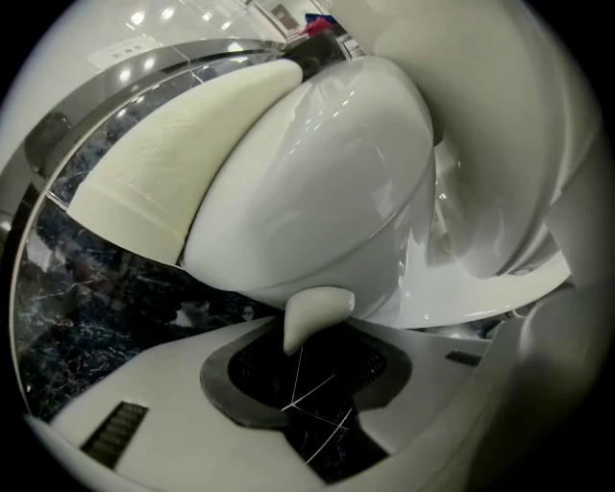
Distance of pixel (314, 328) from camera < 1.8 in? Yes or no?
no

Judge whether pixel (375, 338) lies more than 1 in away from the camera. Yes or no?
yes

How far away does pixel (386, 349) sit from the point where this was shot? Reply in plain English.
Maybe 2.2 in.

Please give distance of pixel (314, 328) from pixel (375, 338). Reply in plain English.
I get 1.6 in.

